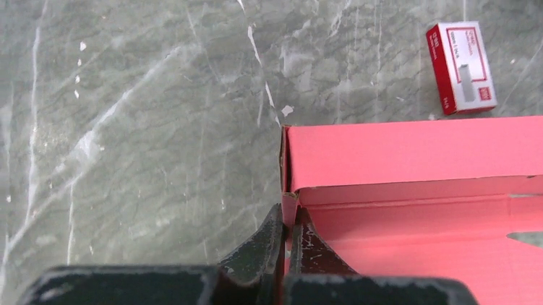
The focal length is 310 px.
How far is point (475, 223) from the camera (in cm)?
17.0
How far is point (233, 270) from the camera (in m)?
0.07
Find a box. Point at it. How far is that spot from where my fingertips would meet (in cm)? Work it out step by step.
Where the fingertips would meet: pixel (293, 212), depth ≈ 14.9 cm
Box: pixel (456, 47), depth ≈ 23.1 cm
Forward = object depth - fingertip depth = 23.1 - 14.9 = 8.2 cm
Right of the fingertips ≈ 11.9 cm
Down from the fingertips ≈ -11.3 cm
Total distance = sqrt(forward^2 + right^2 + down^2) = sqrt(8.2^2 + 11.9^2 + (-11.3)^2) = 18.3 cm
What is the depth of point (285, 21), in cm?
21.8
